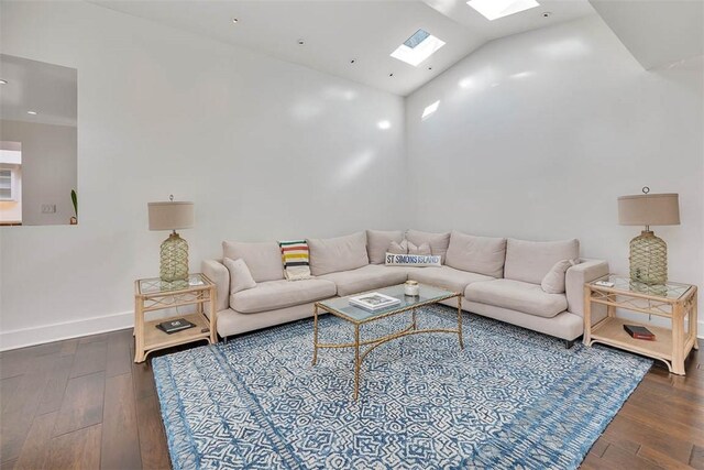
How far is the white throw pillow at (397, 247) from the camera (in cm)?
453.1
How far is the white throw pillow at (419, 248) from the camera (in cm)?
447.3
